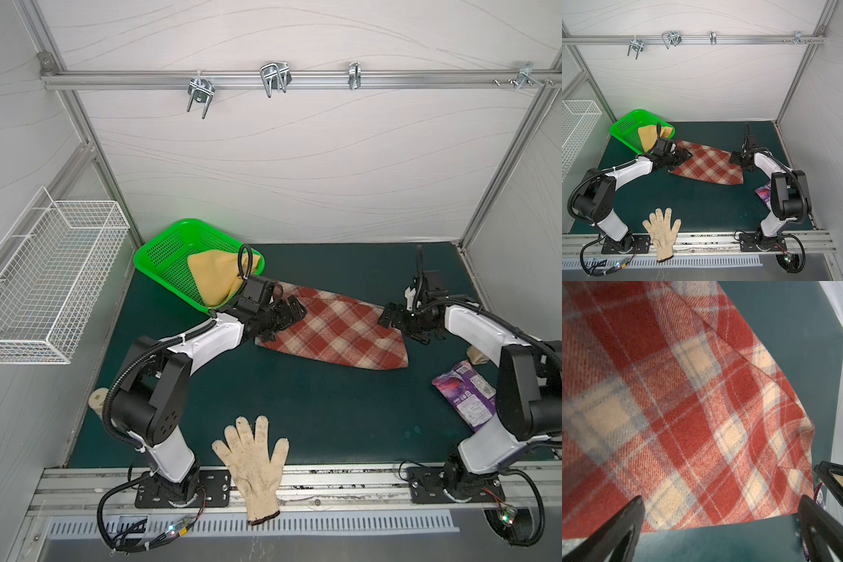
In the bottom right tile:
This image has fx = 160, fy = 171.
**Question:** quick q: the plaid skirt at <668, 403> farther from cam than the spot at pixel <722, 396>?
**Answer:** no

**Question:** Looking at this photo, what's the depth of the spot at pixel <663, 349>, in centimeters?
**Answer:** 15 cm

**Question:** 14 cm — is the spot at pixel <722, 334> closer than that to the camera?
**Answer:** no

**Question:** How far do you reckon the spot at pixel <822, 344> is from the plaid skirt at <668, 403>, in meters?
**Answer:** 0.44 m

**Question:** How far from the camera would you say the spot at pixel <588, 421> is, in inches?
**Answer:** 5 in

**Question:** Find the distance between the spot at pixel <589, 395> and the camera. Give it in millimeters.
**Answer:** 130 mm

